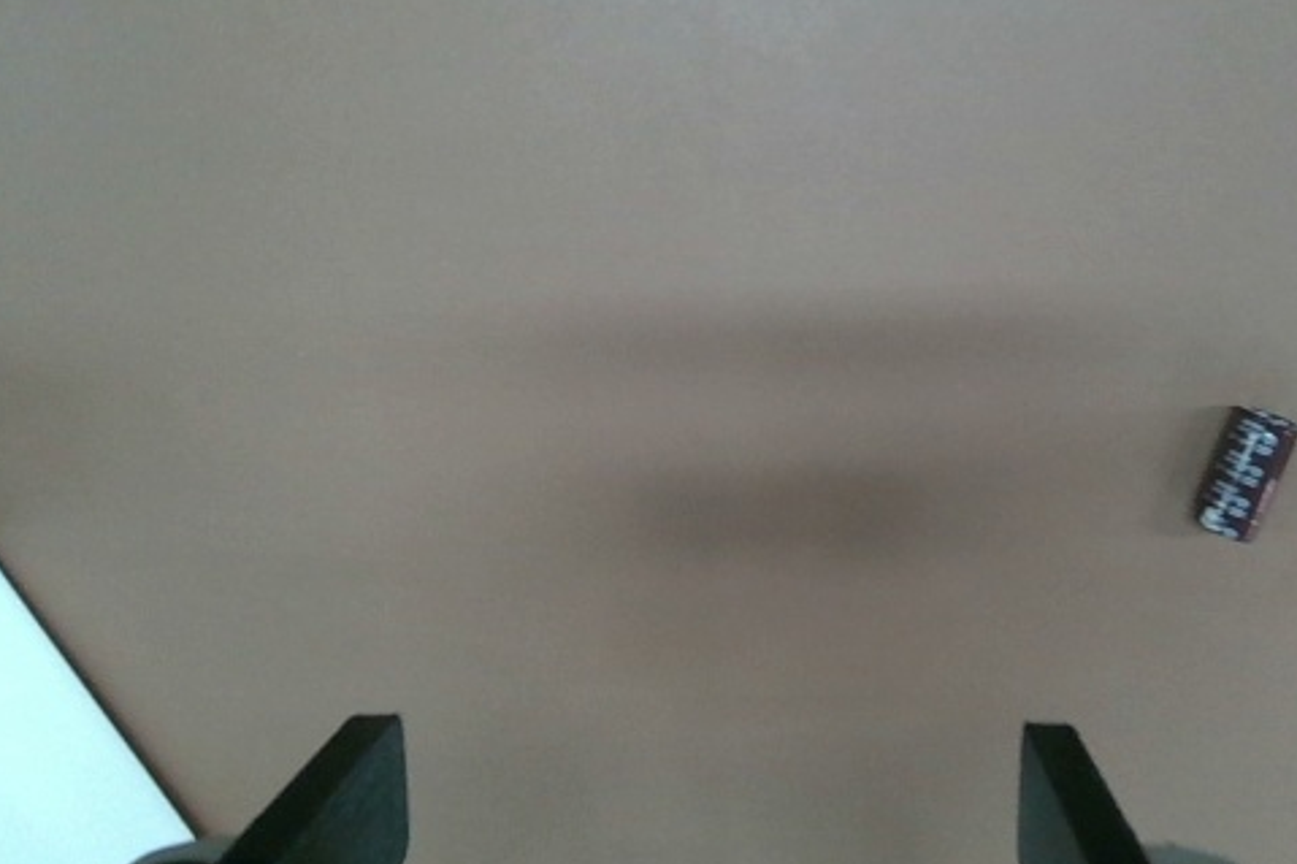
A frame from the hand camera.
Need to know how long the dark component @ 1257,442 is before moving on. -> I'd put the dark component @ 1257,442 at 6.2 centimeters.
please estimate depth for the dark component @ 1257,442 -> Estimated at 49.2 centimeters.
